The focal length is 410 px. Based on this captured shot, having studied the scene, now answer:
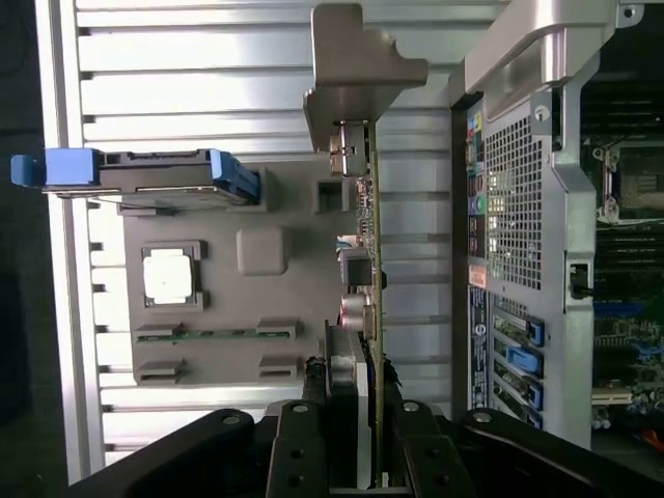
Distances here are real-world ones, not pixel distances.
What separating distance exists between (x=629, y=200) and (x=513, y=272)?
176 millimetres

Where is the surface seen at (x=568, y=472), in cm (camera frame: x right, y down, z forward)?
(4.8, 4.4, 8.1)

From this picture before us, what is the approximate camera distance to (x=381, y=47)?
0.317ft

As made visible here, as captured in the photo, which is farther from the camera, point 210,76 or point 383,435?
point 210,76

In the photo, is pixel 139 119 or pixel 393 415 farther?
pixel 139 119

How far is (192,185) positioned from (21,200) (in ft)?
5.099

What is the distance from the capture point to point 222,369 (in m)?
0.391

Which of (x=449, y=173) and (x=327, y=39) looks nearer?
(x=327, y=39)

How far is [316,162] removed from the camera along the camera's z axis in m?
0.381

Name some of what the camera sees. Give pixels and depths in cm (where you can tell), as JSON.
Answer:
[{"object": "silver bracket", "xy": [358, 62], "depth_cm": 9.7}, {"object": "card", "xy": [366, 228]}]

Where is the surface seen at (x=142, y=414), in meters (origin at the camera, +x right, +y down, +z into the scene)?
(-0.187, 0.159, 0.401)

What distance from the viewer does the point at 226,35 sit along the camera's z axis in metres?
0.379

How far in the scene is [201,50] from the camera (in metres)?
0.380

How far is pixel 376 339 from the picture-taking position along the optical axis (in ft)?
0.420

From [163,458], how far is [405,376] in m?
0.341

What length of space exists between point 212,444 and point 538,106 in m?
0.242

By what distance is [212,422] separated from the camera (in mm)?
99

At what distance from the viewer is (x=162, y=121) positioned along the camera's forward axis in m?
0.384
